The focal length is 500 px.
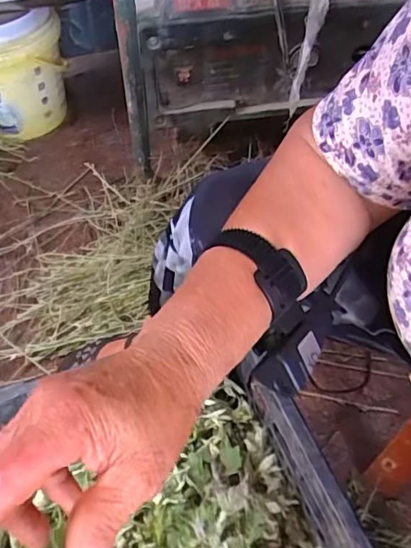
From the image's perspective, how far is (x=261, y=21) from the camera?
2.563ft

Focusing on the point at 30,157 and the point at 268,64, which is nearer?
the point at 268,64

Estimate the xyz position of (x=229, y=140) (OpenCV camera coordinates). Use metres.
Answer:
(0.052, -0.287, 1.053)

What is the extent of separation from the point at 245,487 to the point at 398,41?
44.7 cm

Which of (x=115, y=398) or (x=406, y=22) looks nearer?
(x=115, y=398)

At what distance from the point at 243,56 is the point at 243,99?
0.09 m

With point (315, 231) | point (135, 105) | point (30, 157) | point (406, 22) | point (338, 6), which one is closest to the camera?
point (406, 22)

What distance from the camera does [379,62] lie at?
29.3 cm

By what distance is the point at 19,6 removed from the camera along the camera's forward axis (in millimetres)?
975

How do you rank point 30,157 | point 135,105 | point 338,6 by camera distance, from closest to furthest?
point 338,6 < point 135,105 < point 30,157

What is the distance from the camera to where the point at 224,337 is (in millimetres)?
290

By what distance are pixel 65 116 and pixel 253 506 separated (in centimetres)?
104.3

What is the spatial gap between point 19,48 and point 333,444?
970 mm

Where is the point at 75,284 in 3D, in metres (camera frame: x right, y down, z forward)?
(-0.231, 0.018, 0.888)

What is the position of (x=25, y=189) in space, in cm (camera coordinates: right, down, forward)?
(-40.2, -19.0, 109.1)

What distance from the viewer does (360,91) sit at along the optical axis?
0.31 meters

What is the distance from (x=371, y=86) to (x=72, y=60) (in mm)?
1323

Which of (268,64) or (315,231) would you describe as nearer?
(315,231)

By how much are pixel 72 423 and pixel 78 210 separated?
0.86 metres

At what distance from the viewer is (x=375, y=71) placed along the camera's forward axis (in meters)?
0.30

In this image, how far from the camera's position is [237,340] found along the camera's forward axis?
29.7 cm

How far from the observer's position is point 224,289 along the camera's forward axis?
0.989 feet

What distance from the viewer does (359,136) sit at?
1.045ft
